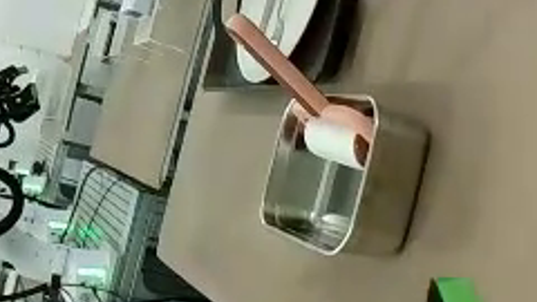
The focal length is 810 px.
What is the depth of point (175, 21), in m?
2.285
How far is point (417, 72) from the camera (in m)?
0.666
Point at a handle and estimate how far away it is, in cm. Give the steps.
Pixel: (242, 30)
Opposite edges: (230, 17), (323, 111)
Apparent size = √((323 - 230)² + (111 - 17)²) = 132 px
True size ≈ 11.0 cm
Distance = focal length × true size / apparent size = 810 × 11.0 / 132 = 67.5 cm
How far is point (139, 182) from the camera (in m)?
2.223
